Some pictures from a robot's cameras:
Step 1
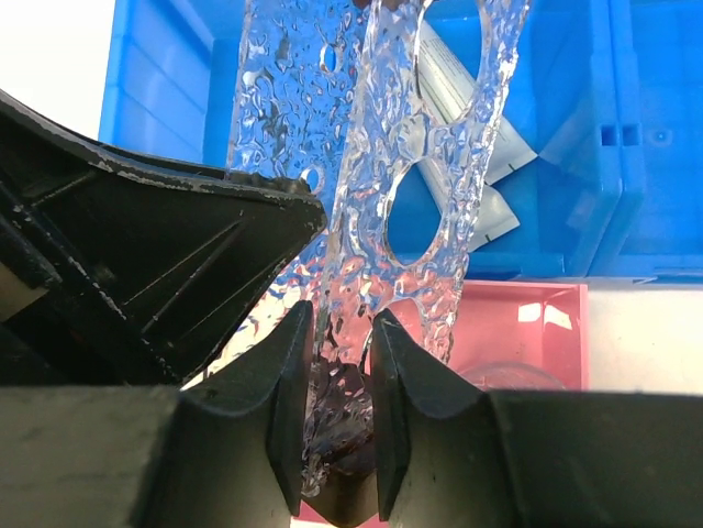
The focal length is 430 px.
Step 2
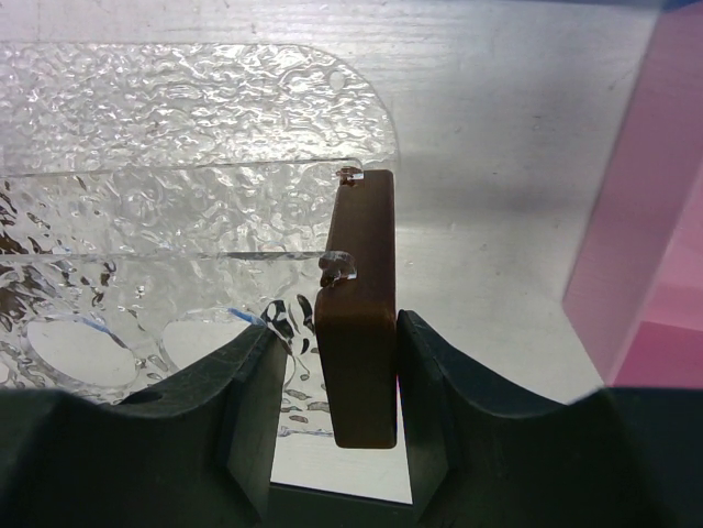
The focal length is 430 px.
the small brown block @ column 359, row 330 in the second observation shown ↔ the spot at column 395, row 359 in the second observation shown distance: 0.6 inches
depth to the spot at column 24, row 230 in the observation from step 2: 7.2 inches
